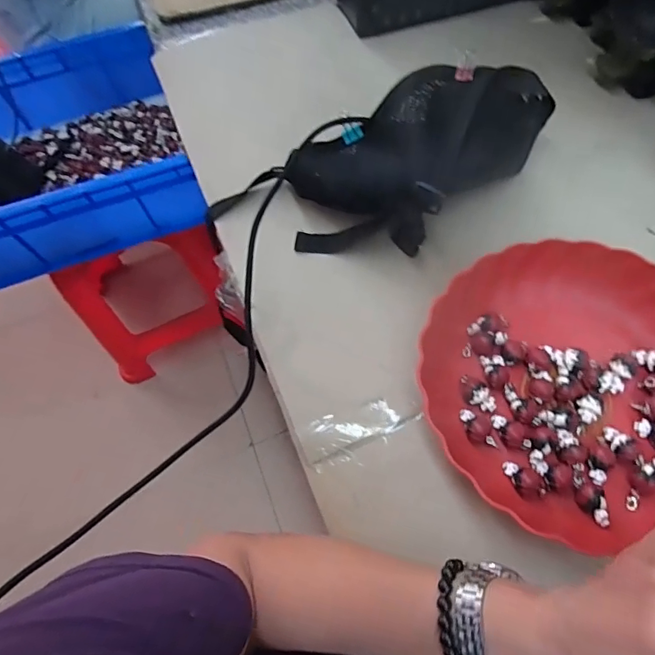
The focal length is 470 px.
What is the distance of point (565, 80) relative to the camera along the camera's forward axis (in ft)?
1.889

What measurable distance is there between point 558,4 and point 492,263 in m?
0.514

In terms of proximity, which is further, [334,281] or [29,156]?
[29,156]

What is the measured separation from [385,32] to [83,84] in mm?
650

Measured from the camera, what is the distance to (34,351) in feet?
3.872

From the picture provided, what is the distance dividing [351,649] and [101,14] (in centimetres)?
126.2

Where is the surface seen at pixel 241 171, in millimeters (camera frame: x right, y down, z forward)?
(-88, -164, 504)

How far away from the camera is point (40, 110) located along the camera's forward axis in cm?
96.3

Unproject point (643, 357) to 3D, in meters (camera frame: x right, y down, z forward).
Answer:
(0.265, 0.025, 0.368)

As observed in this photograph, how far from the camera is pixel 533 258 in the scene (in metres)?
0.395

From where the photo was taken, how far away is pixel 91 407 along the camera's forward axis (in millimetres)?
1232

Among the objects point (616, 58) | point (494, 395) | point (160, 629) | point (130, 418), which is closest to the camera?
point (160, 629)

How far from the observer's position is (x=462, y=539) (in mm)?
334

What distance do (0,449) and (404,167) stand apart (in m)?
1.215

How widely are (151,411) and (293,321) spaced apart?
0.966 metres

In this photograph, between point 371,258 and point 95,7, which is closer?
point 371,258

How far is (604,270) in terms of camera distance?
1.265 feet

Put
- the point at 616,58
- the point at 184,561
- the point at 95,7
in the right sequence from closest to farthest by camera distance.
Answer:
1. the point at 184,561
2. the point at 616,58
3. the point at 95,7

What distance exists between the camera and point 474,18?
0.649 m

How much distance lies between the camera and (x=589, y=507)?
318 millimetres

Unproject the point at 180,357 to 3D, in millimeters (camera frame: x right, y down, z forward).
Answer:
(-365, 76, 1218)

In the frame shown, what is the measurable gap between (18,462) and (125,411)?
247 mm
